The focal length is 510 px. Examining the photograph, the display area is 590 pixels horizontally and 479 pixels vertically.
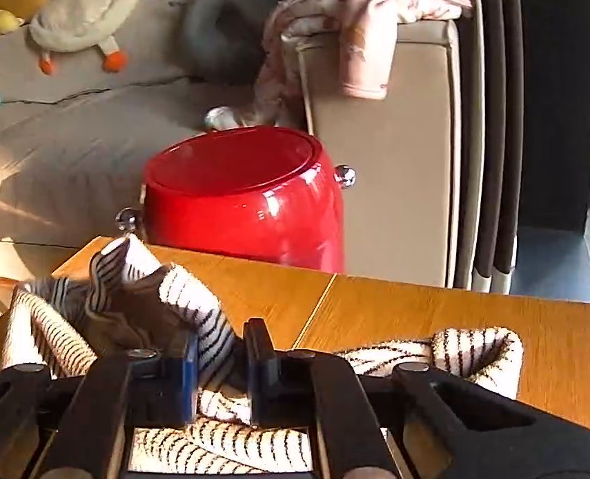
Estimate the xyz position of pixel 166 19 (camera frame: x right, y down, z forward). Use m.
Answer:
(-0.372, -0.659, 1.411)

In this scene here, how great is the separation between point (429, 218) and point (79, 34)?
1264 mm

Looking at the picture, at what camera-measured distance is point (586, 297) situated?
1.118 metres

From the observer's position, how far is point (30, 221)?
1127 millimetres

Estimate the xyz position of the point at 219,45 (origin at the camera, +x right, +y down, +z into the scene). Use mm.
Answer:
(-195, -520, 1308)

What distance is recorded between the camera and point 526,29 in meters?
1.016

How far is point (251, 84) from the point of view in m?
1.292

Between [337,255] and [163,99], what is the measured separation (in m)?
0.824

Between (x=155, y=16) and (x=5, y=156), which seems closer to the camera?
(x=5, y=156)

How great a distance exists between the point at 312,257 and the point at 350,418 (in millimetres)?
520

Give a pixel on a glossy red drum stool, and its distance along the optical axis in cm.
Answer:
[247,193], 53.8 cm

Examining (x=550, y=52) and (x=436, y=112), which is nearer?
(x=436, y=112)

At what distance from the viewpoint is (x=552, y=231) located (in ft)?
4.426

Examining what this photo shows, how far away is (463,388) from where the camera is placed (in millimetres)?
89

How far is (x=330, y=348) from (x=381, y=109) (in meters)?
0.484

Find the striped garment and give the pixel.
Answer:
(204, 341)

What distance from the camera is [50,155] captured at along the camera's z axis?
1072 mm

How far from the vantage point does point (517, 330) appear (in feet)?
1.143

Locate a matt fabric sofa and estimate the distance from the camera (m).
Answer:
[73,134], 1.134 m

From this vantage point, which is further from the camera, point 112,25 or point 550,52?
point 112,25
